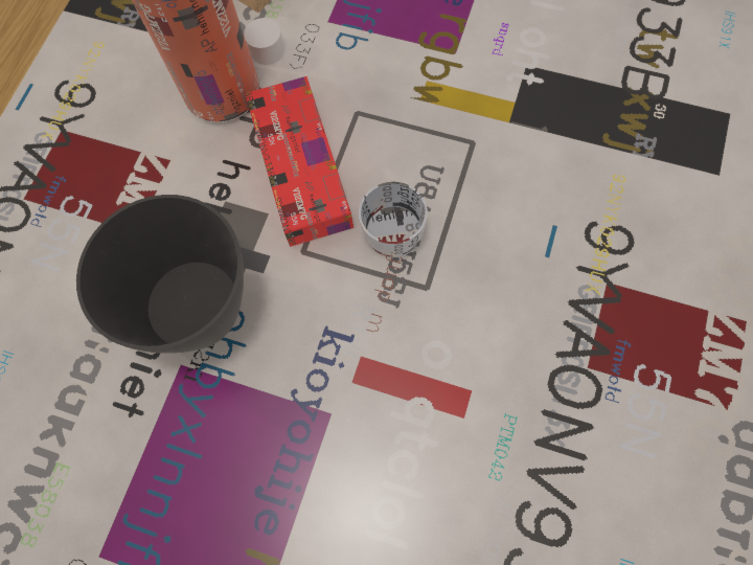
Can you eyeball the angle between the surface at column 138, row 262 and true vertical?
15°.
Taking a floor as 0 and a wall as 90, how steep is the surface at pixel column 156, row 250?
74°.
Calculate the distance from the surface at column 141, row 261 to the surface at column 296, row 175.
10.7 centimetres.
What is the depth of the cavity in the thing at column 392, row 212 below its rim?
2.6 centimetres.
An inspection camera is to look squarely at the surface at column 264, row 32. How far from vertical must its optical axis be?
0°.
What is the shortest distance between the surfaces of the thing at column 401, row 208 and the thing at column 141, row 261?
7.4 centimetres.
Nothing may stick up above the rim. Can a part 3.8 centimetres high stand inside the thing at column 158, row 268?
Yep.
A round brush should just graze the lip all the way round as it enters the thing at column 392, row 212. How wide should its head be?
3.8 centimetres.
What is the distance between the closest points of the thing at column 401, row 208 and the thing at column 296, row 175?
0.5 centimetres.
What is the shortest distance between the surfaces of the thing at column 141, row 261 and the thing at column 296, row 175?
3.4 centimetres.
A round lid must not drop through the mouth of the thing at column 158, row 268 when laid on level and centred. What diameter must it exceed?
8.4 centimetres.
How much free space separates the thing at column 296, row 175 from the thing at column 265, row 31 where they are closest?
3.5 centimetres.
